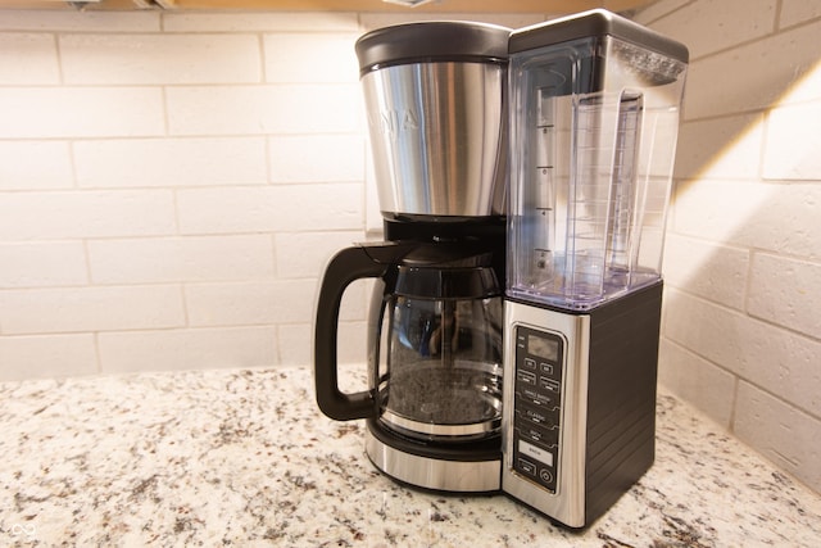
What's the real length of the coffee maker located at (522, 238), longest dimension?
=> approx. 367 mm
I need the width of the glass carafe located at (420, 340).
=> approx. 166 mm
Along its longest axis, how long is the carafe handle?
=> approx. 145 mm
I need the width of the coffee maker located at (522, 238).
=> approx. 247 mm
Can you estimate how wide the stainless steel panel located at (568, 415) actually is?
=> approx. 64 mm
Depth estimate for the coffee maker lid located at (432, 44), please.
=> approx. 491 mm
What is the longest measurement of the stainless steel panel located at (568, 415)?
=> approx. 159 mm
